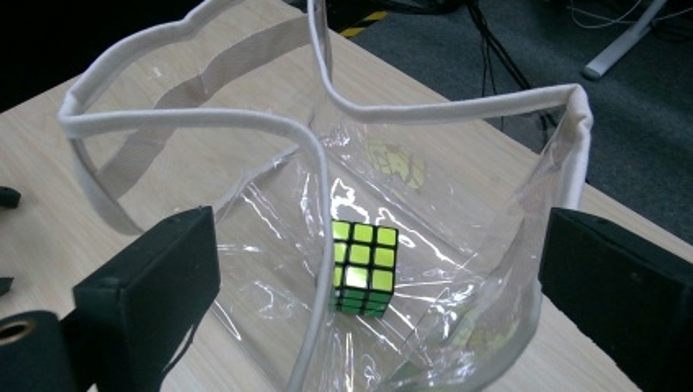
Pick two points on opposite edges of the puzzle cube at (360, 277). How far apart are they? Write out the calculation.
Physical span ≈ 7.6 cm
Edges: (358, 314), (365, 223)
Span in the image = sqrt((365 - 358)^2 + (314 - 223)^2) = 91 px
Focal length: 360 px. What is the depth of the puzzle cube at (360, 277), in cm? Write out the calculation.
Depth = focal length * physical span / span in the image = 360 * 7.6 / 91 = 30.1 cm
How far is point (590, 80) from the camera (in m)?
1.393
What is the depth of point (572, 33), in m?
1.547
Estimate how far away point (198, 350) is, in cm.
28.7
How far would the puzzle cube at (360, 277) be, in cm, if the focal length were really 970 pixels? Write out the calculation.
Depth = focal length * physical span / span in the image = 970 * 7.6 / 91 = 81.0 cm
